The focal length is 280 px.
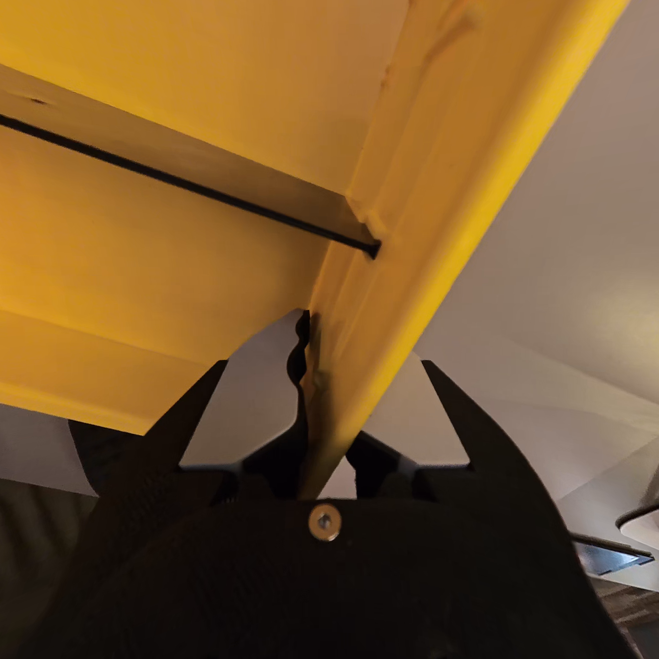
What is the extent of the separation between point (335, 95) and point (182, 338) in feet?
0.49

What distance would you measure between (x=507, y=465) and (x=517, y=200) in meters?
0.12

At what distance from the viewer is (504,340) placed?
0.563 feet

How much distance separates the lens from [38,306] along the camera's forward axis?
0.17m

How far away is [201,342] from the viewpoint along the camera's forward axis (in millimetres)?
174

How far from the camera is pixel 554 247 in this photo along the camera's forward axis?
0.14m

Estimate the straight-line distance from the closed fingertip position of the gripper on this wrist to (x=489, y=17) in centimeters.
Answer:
11.1

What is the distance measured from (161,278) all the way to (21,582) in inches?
18.03

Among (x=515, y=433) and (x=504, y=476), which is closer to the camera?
(x=504, y=476)

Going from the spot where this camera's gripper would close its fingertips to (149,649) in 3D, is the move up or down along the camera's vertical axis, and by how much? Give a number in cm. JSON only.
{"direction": "down", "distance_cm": 5.0}

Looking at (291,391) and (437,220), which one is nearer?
(437,220)

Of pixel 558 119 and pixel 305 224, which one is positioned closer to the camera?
pixel 305 224

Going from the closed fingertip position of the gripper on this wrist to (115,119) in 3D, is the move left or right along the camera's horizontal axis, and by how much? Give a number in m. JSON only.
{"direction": "left", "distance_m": 0.075}

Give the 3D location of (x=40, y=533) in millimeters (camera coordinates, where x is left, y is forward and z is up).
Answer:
(370, 354, -261)

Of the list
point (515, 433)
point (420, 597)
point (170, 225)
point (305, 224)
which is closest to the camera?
point (420, 597)

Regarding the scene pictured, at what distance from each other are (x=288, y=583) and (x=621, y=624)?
4.46m

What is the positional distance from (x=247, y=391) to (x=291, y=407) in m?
0.01

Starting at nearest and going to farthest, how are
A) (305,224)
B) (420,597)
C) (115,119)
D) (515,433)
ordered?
(420,597) → (305,224) → (115,119) → (515,433)

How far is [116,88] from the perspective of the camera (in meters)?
0.11

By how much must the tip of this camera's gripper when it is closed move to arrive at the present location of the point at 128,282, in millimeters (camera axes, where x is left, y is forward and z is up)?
(111, 9, 19)

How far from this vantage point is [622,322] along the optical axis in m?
0.16

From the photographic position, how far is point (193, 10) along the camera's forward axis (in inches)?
3.93

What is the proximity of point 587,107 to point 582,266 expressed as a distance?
7.2cm

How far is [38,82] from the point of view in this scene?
0.343ft

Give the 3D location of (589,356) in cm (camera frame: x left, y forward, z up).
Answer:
(-16.5, 17.5, -1.7)

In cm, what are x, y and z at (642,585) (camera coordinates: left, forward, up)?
(-49.4, 43.7, -40.4)

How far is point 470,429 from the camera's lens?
0.07 meters
